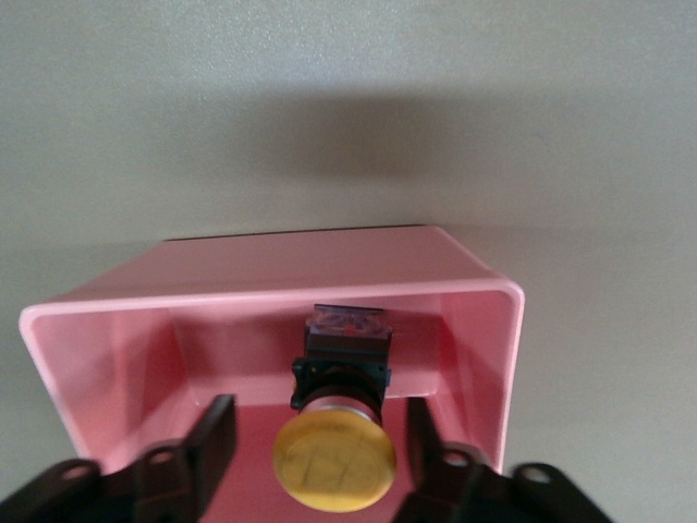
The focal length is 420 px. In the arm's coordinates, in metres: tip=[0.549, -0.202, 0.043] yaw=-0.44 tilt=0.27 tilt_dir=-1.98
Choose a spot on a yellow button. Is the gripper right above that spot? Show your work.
Yellow button: at (334, 460)
Where the gripper would land: (323, 416)
Gap right in the picture ≈ 0.005 m
Gap up in the picture ≈ 0.016 m (measured in the arm's xy plane; from this camera angle, the point appears below the landing spot)
Picture right, in the arm's axes = (cos(yaw), sin(yaw)) = (cos(-0.44), sin(-0.44)) = (0.905, -0.426)
Picture up, in the arm's axes = (-sin(yaw), cos(yaw)) = (0.426, 0.905)
Move = gap right * picture right + gap up * picture up = 0.005 * (0.905, -0.426) + 0.016 * (0.426, 0.905) = (0.011, 0.012) m
New position = tip + move = (0.549, -0.202) + (0.011, 0.012) = (0.560, -0.190) m
Length of the move = sqrt(0.011^2 + 0.012^2) = 0.016 m
Lined up (within 0.02 m)? 0.016 < 0.02, so yes
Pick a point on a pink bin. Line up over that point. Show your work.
Pink bin: at (197, 320)
Where the gripper would land: (323, 416)
Gap right in the picture ≈ -0.060 m
Gap up in the picture ≈ 0.018 m
Picture right, in the arm's axes = (cos(yaw), sin(yaw)) = (cos(-0.44), sin(-0.44)) = (0.905, -0.426)
Picture up, in the arm's axes = (-sin(yaw), cos(yaw)) = (0.426, 0.905)
Move = gap right * picture right + gap up * picture up = -0.060 * (0.905, -0.426) + 0.018 * (0.426, 0.905) = (-0.047, 0.042) m
New position = tip + move = (0.549, -0.202) + (-0.047, 0.042) = (0.502, -0.160) m
Length of the move = sqrt((-0.047)^2 + 0.042^2) = 0.063 m
Lined up already (within 0.02 m)? 0.063 >= 0.02, so no
